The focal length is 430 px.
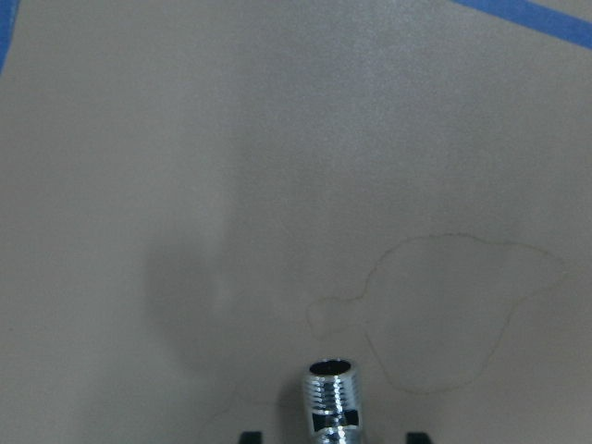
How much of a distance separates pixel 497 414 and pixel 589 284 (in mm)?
67

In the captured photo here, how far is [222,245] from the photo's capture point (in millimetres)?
176

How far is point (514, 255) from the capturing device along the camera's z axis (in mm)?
177

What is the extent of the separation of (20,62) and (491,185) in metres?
0.198

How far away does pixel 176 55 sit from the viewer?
17.3 centimetres

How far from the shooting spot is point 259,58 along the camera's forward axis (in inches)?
6.80

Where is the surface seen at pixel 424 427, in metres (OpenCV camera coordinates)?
(0.054, 0.087, 0.179)

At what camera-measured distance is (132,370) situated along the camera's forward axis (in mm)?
178

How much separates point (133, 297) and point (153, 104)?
80 mm

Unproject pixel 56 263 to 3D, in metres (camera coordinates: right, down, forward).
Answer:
(-0.099, 0.018, 0.176)

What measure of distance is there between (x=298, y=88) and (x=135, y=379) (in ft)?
0.453

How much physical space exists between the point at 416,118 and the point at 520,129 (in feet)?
0.140

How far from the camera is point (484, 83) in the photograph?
173mm

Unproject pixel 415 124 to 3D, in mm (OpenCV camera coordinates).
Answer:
(49, -39, 174)

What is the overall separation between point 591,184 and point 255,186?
138 mm

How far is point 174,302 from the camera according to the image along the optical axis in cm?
17.7

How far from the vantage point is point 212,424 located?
179 mm

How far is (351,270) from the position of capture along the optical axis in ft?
0.579
